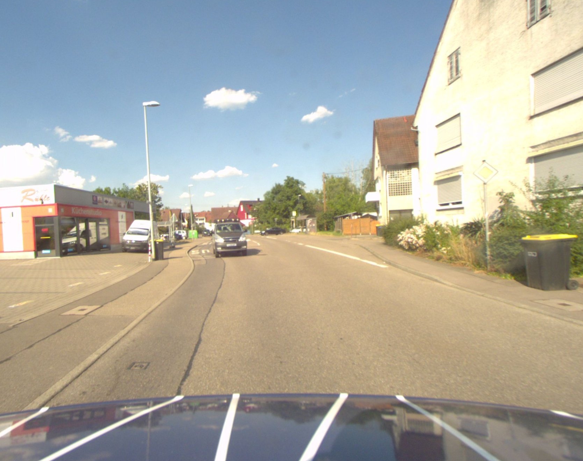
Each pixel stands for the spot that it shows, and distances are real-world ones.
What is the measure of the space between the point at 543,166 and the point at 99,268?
17.1 m

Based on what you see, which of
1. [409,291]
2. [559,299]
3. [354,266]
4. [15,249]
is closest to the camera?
[559,299]

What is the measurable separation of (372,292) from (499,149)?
28.6ft

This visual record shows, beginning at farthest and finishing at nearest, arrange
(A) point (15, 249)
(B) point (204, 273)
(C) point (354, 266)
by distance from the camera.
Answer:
(A) point (15, 249) → (C) point (354, 266) → (B) point (204, 273)

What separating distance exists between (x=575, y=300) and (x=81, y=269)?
1557 cm

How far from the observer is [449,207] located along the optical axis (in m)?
16.6

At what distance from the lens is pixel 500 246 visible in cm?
873

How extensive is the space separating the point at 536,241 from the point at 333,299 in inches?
185

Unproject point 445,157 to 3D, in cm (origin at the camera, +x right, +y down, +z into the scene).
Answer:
(697, -339, 1653)

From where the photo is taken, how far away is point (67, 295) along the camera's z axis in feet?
25.1

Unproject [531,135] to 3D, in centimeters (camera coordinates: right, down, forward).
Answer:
(768, -313, 1214)

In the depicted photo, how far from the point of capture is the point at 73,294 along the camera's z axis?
7760 millimetres

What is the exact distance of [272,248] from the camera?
84.5ft

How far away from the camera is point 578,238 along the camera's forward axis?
8298 millimetres

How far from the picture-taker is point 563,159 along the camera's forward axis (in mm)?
11157

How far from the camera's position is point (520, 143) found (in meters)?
12.5

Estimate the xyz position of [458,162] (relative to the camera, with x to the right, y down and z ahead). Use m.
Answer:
(7.11, -2.99, 15.68)

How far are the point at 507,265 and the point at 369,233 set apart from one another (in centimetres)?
2927

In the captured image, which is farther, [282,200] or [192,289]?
[282,200]

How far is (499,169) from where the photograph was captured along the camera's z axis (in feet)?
44.2

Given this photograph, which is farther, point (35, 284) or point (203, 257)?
point (203, 257)

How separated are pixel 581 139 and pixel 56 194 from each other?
24364 millimetres

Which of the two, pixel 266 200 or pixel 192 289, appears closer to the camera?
pixel 192 289
